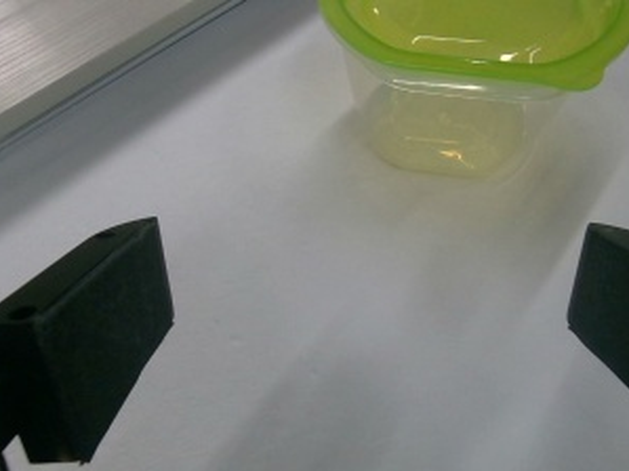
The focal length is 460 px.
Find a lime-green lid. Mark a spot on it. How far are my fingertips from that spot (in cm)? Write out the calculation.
Where the fingertips would meet: pixel (379, 260), depth ≈ 11.2 cm
Lime-green lid: pixel (548, 43), depth ≈ 15.2 cm
Ahead = object depth − fingertip depth = 15.2 − 11.2 = 4.0 cm
Right of the fingertips ≈ 6.0 cm
Down from the fingertips ≈ -7.2 cm
Distance = √(ahead² + right² + down²) = √(4.0² + 6.0² + (-7.2)²) = 10.2 cm
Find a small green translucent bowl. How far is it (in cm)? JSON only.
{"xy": [468, 68], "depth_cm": 12.5}
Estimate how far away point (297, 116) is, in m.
0.207
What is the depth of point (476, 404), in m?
0.137
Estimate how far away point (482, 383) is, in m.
0.141
